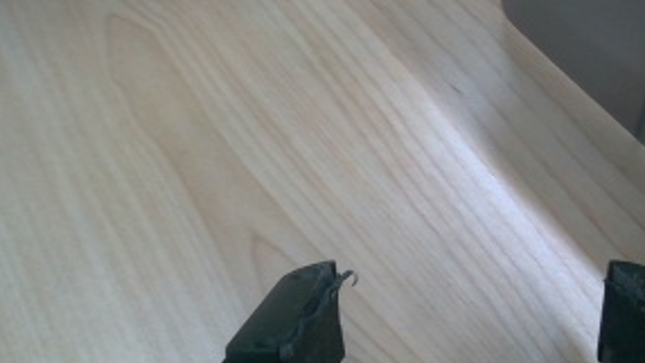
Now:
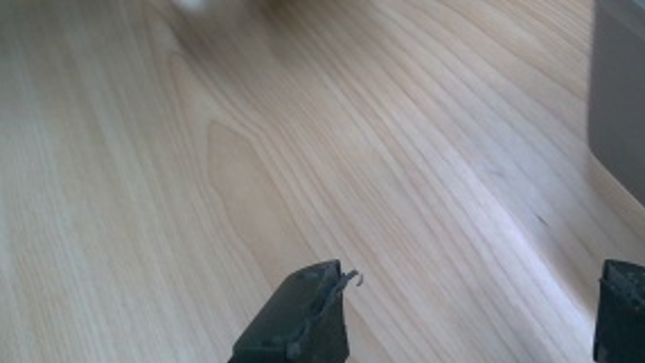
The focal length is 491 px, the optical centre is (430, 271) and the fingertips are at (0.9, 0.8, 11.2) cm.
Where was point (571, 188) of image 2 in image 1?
[487, 56]
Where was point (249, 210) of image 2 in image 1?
[155, 104]
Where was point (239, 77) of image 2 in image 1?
out of view
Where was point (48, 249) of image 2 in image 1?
out of view
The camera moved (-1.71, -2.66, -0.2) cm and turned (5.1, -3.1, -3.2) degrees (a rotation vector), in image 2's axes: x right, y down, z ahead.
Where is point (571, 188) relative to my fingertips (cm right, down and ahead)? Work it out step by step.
In image 1: (487, 56)
Lens distortion: small
Corrected for the turn = (487, 56) rotated by (-5.1, 3.1, 3.2) degrees = (522, 109)
Disparity in y = 109 - 188 = -79 px
Pixels from centre = 109 - 271 = -162 px
Depth = (focal length × move down - pixels from centre × move ahead) / disparity = (491 × (-2.66) - (-162) × (-0.2)) / (-79) = (-1306.06 - 32.4) / (-79) = -1338.46 / (-79) = 16.9 cm
Right of the camera = (x - centre x) × depth / focal length = (571 - 430) × 16.9 / 491 = 4.9 cm
Down from the camera = (y - centre y) × depth / focal length = (188 - 271) × 16.9 / 491 = -2.9 cm
From the fingertips = (right, down, depth) - fingertips = (4.9, -2.9, 16.9) - (0.9, 0.8, 11.2) = (4.0, -3.7, 5.7) cm
Between the fingers? no
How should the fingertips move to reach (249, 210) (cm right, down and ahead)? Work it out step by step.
In image 1: (155, 104)
Lens distortion: small
Corrected for the turn = (155, 104) rotated by (-5.1, 3.1, 3.2) degrees = (203, 142)
Disparity in y = 142 - 210 = -68 px
Pixels from centre = 142 - 271 = -129 px
Depth = (focal length × move down - pixels from centre × move ahead) / disparity = (491 × (-2.66) - (-129) × (-0.2)) / (-68) = (-1306.06 - 25.8) / (-68) = -1331.86 / (-68) = 19.6 cm
Right of the camera = (x - centre x) × depth / focal length = (249 - 430) × 19.6 / 491 = -7.2 cm
Down from the camera = (y - centre y) × depth / focal length = (210 - 271) × 19.6 / 491 = -2.4 cm
From the fingertips = (right, down, depth) - fingertips = (-7.2, -2.4, 19.6) - (0.9, 0.8, 11.2) = (-8.1, -3.2, 8.4) cm
Between the fingers? no
